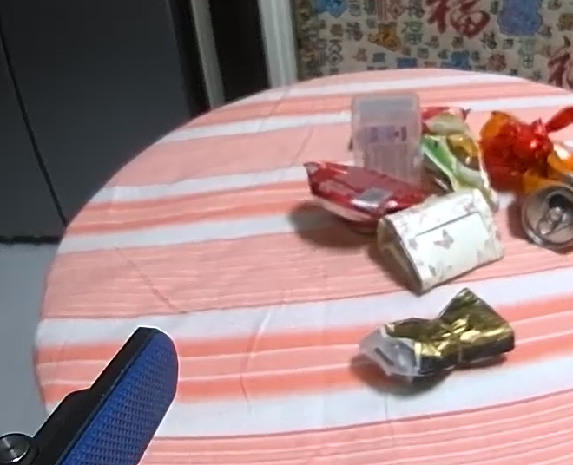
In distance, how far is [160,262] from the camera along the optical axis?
1.457ft

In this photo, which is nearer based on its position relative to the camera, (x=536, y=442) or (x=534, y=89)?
(x=536, y=442)

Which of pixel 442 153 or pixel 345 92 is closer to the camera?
pixel 442 153

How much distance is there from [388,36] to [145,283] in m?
0.712

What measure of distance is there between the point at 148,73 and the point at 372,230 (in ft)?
2.342

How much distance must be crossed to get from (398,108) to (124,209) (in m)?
0.280

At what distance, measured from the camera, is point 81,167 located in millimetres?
1153

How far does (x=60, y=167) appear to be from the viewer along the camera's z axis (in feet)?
3.816

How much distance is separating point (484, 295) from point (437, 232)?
0.190 ft

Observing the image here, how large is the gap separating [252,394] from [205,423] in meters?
0.036

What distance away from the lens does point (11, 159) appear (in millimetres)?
1170

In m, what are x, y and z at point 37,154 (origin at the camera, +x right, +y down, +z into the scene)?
(-0.590, -0.164, 1.150)

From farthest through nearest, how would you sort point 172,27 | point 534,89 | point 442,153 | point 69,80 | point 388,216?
1. point 69,80
2. point 172,27
3. point 534,89
4. point 442,153
5. point 388,216

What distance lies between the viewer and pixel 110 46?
0.957m

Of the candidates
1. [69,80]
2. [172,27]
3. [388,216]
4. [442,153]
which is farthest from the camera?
[69,80]

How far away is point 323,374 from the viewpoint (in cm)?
33.4

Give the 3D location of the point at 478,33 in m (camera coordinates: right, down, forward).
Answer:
(0.349, -0.371, 0.897)

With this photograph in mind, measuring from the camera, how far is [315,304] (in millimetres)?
383

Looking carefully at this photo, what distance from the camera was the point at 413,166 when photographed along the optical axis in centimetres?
45.2

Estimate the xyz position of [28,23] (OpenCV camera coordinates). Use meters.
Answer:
(-0.549, -0.400, 0.946)

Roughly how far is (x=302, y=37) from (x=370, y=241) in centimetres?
64.4

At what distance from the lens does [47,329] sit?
0.396 m

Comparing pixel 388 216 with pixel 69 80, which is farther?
pixel 69 80
